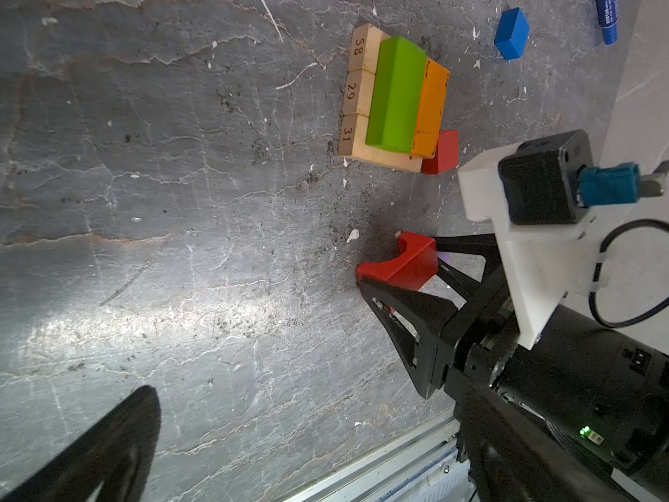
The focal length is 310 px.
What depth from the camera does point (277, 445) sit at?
233 mm

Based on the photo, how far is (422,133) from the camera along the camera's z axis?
0.21 m

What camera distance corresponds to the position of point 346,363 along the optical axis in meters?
0.26

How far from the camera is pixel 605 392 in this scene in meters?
0.16

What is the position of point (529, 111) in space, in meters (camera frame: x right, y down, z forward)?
(0.230, -0.156, 0.378)

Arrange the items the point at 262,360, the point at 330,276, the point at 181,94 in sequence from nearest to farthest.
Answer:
the point at 181,94 < the point at 262,360 < the point at 330,276

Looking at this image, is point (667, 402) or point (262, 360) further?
point (262, 360)

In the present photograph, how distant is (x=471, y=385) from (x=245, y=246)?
12.9cm

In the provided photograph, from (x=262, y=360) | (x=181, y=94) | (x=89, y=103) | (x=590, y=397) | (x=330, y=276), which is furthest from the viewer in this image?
(x=330, y=276)

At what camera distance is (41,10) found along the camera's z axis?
0.331 feet

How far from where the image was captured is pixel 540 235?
5.79 inches

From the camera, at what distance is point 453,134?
0.26 metres

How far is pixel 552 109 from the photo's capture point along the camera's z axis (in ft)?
1.39

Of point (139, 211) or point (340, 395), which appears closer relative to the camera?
point (139, 211)

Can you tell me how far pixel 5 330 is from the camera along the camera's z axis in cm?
11.9

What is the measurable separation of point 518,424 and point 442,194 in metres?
0.24

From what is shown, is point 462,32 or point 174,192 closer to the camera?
point 174,192

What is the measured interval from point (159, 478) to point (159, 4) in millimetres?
227

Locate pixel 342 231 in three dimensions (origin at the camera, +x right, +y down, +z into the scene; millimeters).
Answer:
(5, -14, 225)

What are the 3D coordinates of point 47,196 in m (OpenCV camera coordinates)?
(-0.116, -0.020, 0.116)

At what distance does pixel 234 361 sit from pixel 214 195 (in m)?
0.10

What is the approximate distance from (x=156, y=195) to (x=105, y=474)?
105 millimetres

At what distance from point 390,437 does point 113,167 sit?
13.05 inches
